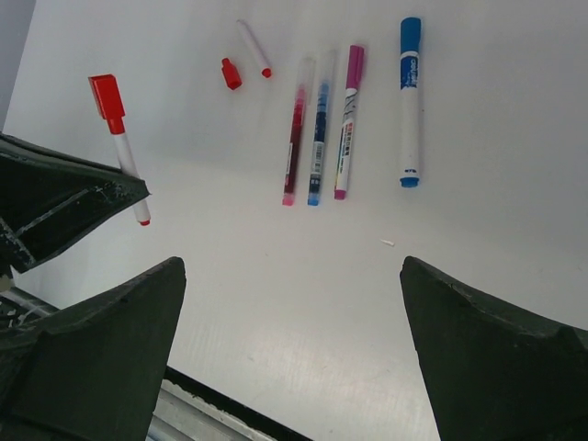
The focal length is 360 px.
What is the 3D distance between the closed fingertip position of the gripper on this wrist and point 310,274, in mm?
174

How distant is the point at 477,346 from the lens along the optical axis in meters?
0.09

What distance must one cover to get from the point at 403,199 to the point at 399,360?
0.13m

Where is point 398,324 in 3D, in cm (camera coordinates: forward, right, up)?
(28.3, 8.0, -8.2)

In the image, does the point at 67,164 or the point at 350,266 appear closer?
the point at 67,164

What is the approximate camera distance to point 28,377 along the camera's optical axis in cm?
6.1

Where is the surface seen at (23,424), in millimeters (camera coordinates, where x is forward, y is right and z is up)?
(63, -49, -36)

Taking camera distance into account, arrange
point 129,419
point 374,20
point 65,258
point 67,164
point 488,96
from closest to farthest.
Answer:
point 129,419 → point 67,164 → point 488,96 → point 374,20 → point 65,258

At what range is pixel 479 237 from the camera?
0.27 meters

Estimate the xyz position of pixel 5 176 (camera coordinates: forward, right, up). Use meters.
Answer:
(0.183, -0.150, 0.022)

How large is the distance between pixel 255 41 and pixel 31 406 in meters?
0.39

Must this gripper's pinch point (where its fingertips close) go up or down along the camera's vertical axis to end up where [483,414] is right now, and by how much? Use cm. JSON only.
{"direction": "down", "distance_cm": 3.0}

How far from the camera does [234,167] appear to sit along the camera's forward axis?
371 mm

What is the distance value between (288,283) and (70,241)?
178 mm

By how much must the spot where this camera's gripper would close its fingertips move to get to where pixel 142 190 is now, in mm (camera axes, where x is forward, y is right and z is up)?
(94, -103, 37)

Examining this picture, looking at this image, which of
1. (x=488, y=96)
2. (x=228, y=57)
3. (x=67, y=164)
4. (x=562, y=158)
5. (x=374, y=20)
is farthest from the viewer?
(x=228, y=57)

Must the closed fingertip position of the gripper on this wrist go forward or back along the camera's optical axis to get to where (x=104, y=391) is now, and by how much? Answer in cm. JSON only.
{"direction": "back", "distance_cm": 6.5}

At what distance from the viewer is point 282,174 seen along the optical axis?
1.132 ft

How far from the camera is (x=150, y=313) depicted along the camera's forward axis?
112mm

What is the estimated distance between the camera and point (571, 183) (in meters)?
0.24

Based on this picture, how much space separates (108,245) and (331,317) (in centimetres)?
29.7

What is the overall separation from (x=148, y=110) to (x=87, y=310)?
0.41 m

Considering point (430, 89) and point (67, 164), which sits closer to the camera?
point (67, 164)

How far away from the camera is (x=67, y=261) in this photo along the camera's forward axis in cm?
47.2

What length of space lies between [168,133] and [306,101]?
0.581 feet

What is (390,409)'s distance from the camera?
0.910 ft
